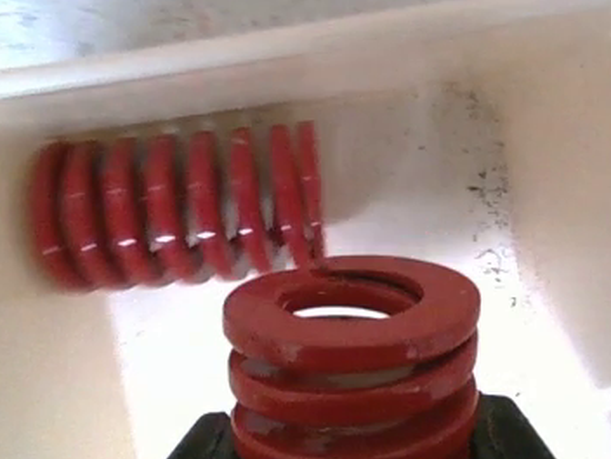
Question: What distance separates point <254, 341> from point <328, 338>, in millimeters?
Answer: 9 mm

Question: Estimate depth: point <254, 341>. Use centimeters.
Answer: 7.9 cm

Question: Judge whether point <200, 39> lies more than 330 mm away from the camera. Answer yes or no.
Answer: no

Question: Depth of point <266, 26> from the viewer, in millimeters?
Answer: 142 mm

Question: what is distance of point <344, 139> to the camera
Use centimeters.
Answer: 14.6 cm

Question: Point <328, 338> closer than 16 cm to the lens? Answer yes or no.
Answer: yes

